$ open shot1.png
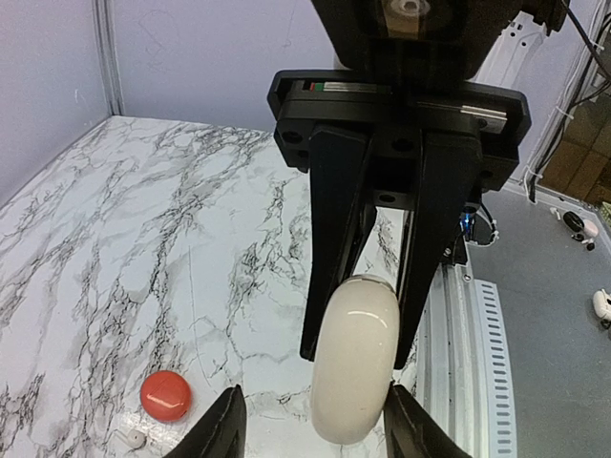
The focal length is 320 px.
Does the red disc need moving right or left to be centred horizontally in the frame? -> right
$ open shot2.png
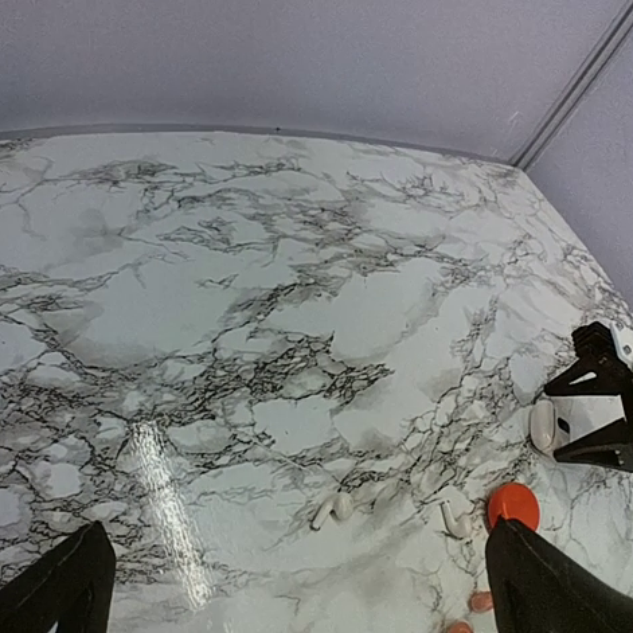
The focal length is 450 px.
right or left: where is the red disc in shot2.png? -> right
